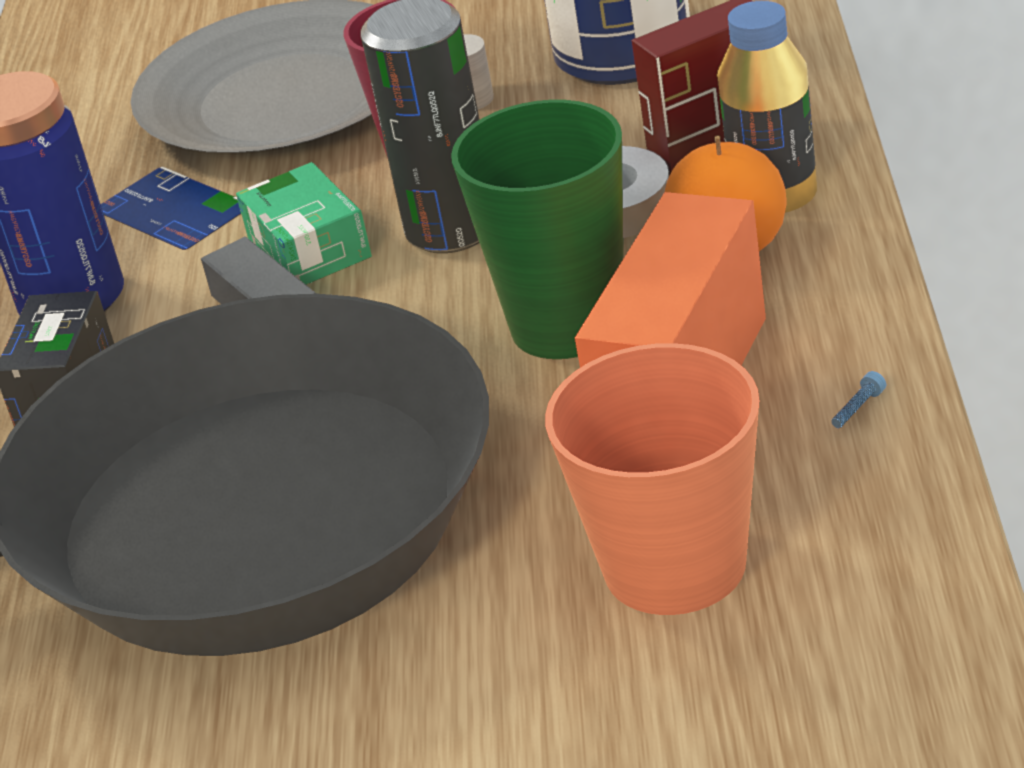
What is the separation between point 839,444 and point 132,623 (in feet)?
1.107

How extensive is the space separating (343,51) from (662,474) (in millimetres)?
597

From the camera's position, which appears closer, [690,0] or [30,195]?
[30,195]

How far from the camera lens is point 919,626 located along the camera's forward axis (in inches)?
37.30

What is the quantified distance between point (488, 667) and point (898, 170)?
5.989 ft

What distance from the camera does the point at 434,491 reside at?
1063 millimetres

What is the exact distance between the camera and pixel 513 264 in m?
1.100

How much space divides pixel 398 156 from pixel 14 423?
24.6cm

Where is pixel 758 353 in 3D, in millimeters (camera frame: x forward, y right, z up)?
(1116, 123, 15)

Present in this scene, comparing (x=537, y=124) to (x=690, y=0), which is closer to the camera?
(x=537, y=124)

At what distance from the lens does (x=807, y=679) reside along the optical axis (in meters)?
0.933

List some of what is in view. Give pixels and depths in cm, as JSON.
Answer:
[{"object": "box", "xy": [305, 223], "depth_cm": 121.9}, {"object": "bolt", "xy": [868, 389], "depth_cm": 106.8}]

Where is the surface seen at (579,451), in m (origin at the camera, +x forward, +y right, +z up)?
(0.981, 0.030, -0.030)

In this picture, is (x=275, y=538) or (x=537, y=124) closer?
(x=275, y=538)

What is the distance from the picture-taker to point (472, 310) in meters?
1.185

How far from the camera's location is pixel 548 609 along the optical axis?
99.1 cm

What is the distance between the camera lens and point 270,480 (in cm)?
108.9

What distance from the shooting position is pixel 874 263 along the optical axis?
3.814ft
